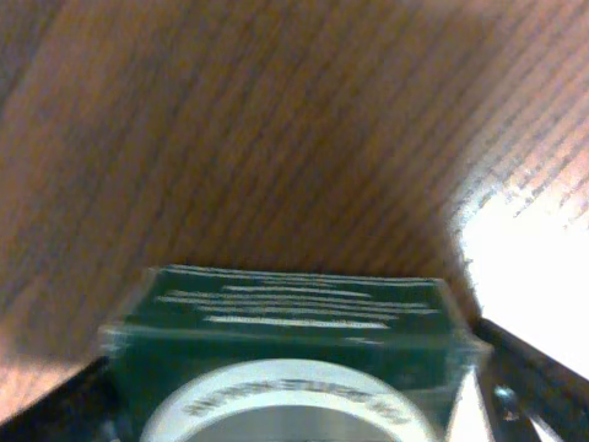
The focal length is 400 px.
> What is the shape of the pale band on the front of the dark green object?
A curved arch
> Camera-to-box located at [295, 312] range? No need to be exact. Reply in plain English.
Roughly 3 in from the viewpoint.
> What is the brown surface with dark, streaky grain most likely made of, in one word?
Wood
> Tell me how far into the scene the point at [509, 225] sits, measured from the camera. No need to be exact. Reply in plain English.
Maybe 3 in.
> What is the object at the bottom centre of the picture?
A dark green package
